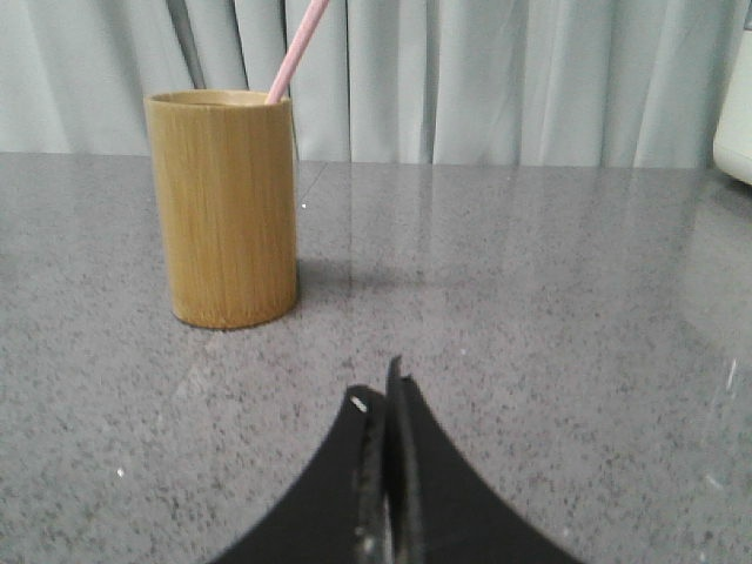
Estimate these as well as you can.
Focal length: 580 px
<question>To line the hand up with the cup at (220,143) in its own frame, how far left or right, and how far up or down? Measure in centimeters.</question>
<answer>You'd move 8.6 centimetres left and 2.4 centimetres up.</answer>
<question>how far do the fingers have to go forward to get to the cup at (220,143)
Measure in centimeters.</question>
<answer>21.4 centimetres in the pointing direction.</answer>
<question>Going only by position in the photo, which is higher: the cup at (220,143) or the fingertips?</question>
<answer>In the photo, the cup at (220,143) appears higher than the fingertips.</answer>
